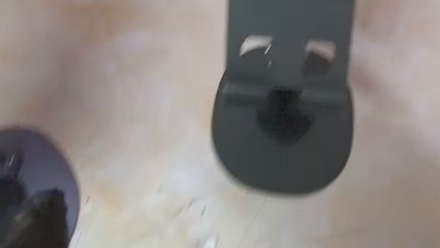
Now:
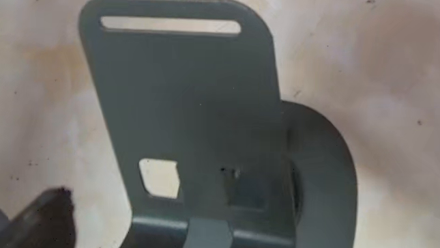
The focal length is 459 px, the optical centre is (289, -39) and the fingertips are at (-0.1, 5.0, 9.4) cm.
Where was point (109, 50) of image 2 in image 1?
out of view
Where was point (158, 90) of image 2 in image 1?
out of view
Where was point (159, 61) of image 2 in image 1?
out of view
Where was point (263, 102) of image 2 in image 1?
out of view
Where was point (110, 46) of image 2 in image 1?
out of view
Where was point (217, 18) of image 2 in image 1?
out of view
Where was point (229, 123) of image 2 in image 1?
[323, 10]
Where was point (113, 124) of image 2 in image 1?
[236, 11]
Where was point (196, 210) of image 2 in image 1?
[275, 79]
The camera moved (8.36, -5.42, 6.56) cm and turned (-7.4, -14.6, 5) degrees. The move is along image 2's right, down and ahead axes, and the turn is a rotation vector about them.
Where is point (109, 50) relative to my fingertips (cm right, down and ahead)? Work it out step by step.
Match in image 1: out of view, so can't triangulate
Estimated depth ≈ 12.8 cm
Right of the camera ≈ -5.0 cm
Down from the camera ≈ 2.3 cm
Offset = (right, down, depth) - fingertips = (-5.0, 2.3, 12.8) - (-0.1, 5.0, 9.4) = (-4.9, -2.7, 3.4) cm
Would closing now pinch that exact spot? no
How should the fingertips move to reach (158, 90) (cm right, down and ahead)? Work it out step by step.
Match in image 1: out of view, so can't triangulate
Estimated depth ≈ 13.0 cm
Right of the camera ≈ -3.7 cm
Down from the camera ≈ 3.4 cm
Offset = (right, down, depth) - fingertips = (-3.7, 3.4, 13.0) - (-0.1, 5.0, 9.4) = (-3.6, -1.6, 3.6) cm
Would closing now pinch that exact spot? no
